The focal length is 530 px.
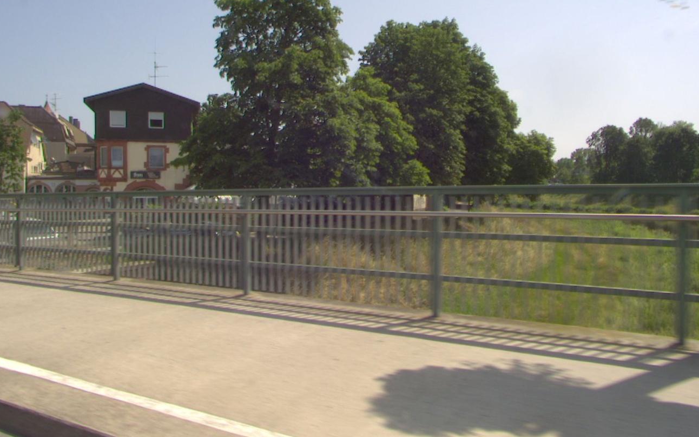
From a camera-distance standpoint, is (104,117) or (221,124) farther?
(104,117)

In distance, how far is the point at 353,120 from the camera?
2592 cm

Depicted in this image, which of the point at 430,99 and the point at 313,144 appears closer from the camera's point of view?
the point at 313,144

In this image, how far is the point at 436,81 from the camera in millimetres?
39459

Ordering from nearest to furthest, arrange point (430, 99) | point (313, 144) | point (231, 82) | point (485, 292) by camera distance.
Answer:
point (313, 144) → point (231, 82) → point (485, 292) → point (430, 99)

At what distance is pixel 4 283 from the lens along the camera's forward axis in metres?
7.88

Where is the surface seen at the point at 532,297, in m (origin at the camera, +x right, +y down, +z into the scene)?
(10.74, 4.42, 31.95)

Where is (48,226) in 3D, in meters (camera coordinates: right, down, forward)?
(-4.99, 0.13, 8.63)

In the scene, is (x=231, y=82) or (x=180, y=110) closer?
(x=231, y=82)

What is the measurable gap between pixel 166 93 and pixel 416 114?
21.5m

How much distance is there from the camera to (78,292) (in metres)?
7.09

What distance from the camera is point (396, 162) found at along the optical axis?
3346cm

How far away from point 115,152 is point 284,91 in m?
29.0

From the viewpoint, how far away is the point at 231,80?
27706 millimetres

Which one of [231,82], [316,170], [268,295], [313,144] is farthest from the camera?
[231,82]

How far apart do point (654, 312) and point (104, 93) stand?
136ft

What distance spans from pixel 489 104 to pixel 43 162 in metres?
46.5

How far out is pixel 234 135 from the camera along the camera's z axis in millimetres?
25513

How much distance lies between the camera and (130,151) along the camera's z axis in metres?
44.1

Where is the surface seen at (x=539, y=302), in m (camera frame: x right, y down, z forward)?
(11.03, 4.67, 31.58)

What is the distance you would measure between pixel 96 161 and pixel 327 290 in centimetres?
3466

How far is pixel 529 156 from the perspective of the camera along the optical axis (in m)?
77.6

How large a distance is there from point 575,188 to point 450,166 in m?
37.0
